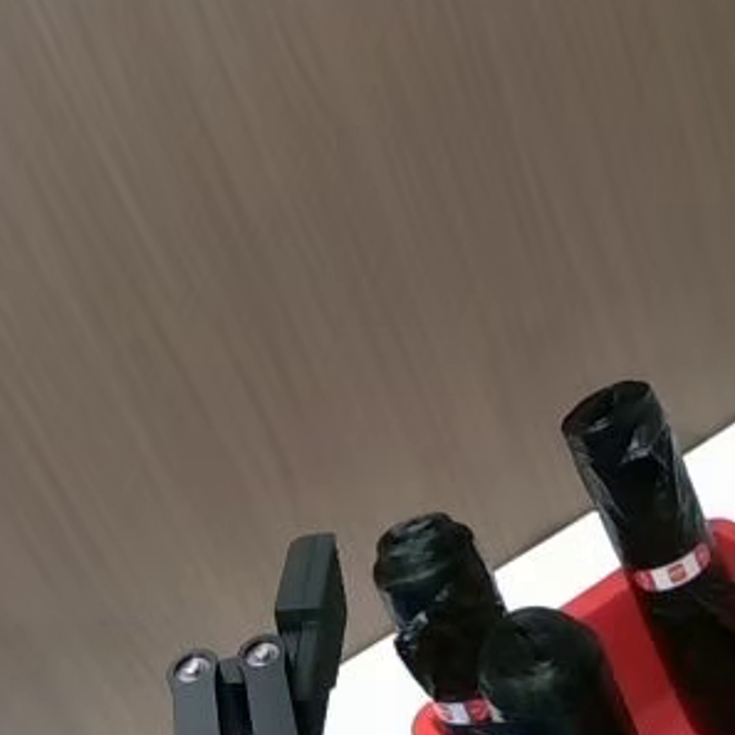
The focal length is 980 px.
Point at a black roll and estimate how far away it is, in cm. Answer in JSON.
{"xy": [619, 431], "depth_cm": 40.3}
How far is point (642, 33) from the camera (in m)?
0.614
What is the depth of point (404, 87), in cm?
55.2
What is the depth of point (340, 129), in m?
0.540
